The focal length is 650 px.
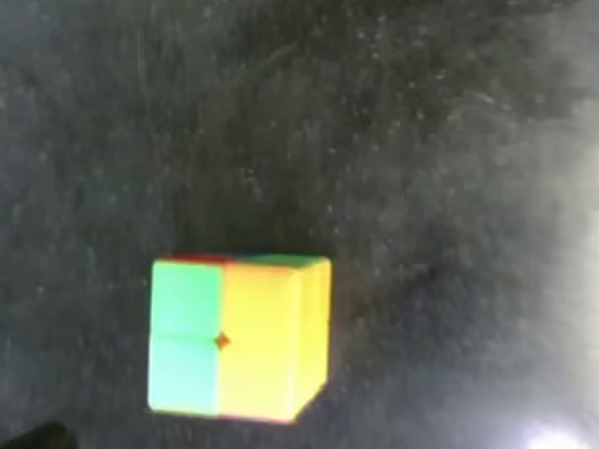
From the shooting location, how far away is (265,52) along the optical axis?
268 millimetres

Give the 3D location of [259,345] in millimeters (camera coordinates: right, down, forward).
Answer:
(-12, 40, 216)

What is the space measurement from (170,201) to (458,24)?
0.138 meters

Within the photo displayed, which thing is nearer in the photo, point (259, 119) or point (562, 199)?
point (562, 199)

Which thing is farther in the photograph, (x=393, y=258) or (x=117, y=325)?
(x=117, y=325)

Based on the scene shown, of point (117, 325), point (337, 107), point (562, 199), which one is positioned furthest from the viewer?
point (117, 325)

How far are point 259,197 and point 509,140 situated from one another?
10.3 centimetres

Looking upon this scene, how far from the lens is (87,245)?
11.48 inches

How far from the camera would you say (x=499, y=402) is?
24.3cm

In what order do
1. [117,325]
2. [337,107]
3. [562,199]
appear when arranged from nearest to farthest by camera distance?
1. [562,199]
2. [337,107]
3. [117,325]

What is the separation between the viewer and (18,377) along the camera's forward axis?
0.991ft

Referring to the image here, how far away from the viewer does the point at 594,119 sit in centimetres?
23.1

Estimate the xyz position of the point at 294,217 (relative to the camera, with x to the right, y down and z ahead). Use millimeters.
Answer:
(-1, -3, 266)

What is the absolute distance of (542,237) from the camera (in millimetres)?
237

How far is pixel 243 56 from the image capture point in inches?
10.66

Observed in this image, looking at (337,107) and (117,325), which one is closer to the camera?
(337,107)

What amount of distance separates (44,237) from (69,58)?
7.8cm

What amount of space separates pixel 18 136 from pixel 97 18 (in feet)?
0.203

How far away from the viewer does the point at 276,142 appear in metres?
0.268

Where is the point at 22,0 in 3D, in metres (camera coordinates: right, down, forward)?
(-0.117, -0.096, 0.298)

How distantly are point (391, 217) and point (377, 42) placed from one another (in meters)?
0.069

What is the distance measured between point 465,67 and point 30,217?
196 mm

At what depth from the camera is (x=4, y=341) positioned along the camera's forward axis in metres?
0.304
